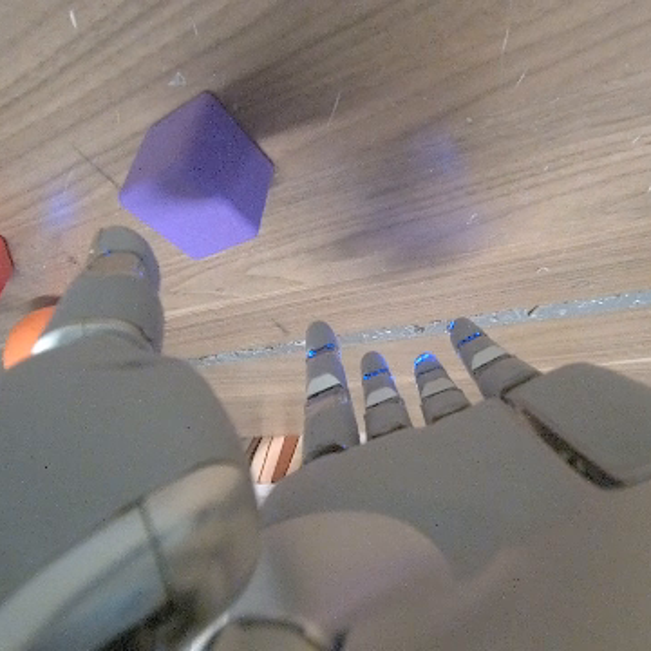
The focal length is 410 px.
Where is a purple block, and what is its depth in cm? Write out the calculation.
Pixel: (194, 190)
Edges: (148, 132), (252, 235)
Span in pixels = √((252 − 148)² + (235 − 132)²) = 146 px
Actual span ≈ 5.8 cm
Distance from the camera = focal length × actual span / span in pixels = 410 × 5.8 / 146 = 16.3 cm
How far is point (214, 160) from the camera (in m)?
0.157
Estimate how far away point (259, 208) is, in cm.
17.5
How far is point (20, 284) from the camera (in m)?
0.302
